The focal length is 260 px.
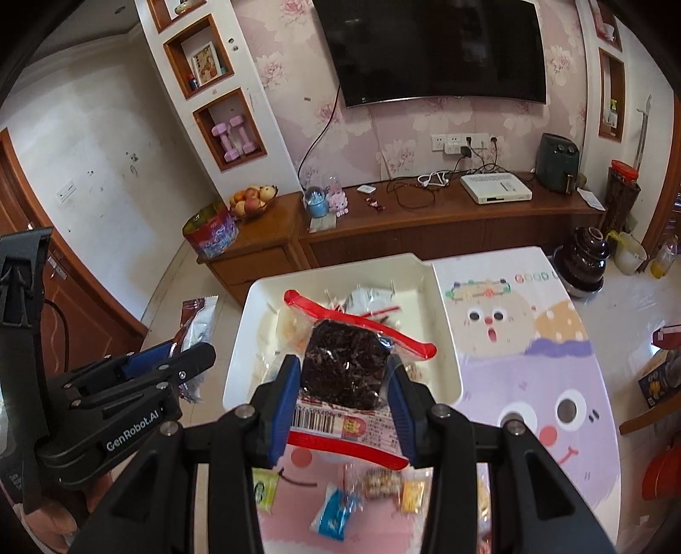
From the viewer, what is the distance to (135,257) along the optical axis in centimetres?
156.9

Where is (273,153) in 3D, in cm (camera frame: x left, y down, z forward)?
(32.9, -67.2, 109.6)

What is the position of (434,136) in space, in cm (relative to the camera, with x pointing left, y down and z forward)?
(-47.0, -79.1, 107.9)

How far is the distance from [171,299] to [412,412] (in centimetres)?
218.2

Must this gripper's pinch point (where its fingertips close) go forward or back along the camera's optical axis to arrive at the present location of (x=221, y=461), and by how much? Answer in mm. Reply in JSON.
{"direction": "back", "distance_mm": 76}

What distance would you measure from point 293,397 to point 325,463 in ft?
0.930

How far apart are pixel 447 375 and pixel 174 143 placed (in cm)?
288.9

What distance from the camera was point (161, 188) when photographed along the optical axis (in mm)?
1814

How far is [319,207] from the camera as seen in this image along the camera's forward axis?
1.180 metres

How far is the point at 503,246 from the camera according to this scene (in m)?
1.126

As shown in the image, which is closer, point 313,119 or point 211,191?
point 313,119

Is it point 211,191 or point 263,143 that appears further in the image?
point 211,191

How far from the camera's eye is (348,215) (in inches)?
46.17

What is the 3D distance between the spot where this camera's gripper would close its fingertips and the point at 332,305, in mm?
342

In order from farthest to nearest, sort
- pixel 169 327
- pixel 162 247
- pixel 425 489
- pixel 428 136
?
1. pixel 162 247
2. pixel 169 327
3. pixel 428 136
4. pixel 425 489

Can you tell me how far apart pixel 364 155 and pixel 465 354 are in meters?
1.165

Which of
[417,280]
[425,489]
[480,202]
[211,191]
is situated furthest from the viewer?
[211,191]

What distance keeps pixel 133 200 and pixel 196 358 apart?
7.357ft

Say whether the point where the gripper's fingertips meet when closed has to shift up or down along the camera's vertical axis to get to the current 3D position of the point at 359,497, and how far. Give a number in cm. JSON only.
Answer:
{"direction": "down", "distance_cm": 22.0}

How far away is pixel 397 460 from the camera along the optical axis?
11.4 centimetres

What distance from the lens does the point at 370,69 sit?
2.626 feet

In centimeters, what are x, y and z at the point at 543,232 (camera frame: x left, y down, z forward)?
(-103.5, -31.2, 101.3)

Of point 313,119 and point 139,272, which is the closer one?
point 313,119

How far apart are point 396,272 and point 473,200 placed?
2.944 ft

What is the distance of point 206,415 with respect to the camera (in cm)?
107.6

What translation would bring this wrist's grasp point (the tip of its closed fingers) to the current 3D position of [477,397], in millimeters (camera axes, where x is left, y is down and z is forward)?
(-190, 109, 180)

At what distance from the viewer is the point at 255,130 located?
3.256 feet
